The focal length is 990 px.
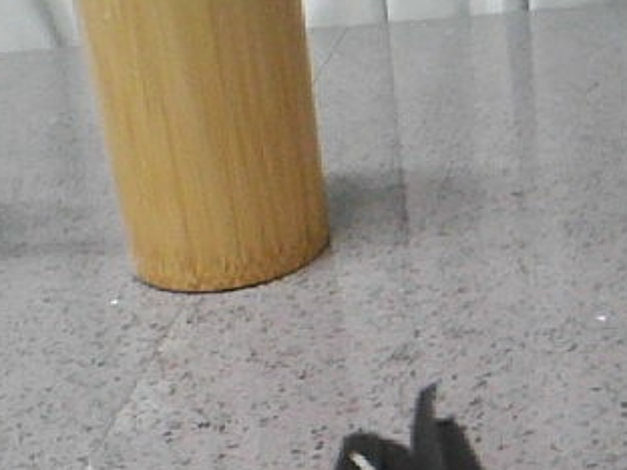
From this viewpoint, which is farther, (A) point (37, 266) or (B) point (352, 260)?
(A) point (37, 266)

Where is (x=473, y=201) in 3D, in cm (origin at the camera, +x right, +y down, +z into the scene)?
(6.8, -1.4, 42.0)

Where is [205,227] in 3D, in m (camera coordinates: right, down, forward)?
(-0.039, -0.003, 0.360)

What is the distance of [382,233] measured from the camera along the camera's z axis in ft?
1.310

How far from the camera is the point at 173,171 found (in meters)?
0.353

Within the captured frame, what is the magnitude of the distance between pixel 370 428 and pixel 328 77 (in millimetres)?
388

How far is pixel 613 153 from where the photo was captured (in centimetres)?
44.7

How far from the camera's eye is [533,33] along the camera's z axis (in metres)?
0.673

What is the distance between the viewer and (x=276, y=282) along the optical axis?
14.64 inches

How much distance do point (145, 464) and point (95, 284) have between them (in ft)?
0.422

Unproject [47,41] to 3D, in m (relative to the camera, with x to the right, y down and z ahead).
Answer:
(-0.212, -0.155, 0.815)

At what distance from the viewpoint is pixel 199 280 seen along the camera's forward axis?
14.54 inches

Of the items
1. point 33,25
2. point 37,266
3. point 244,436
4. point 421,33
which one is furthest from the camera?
point 33,25

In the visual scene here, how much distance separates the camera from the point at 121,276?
0.397 metres

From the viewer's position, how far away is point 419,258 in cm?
37.5

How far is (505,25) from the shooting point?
0.702 m

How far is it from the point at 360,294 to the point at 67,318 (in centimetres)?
10.8

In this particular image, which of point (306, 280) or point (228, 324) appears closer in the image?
point (228, 324)

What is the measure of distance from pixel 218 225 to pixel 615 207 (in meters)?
0.160

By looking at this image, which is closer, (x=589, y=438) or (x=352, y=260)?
(x=589, y=438)

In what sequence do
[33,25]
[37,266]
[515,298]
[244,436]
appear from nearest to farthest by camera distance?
[244,436] < [515,298] < [37,266] < [33,25]

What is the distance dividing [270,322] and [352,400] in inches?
2.39

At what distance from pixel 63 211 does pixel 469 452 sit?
0.393 m
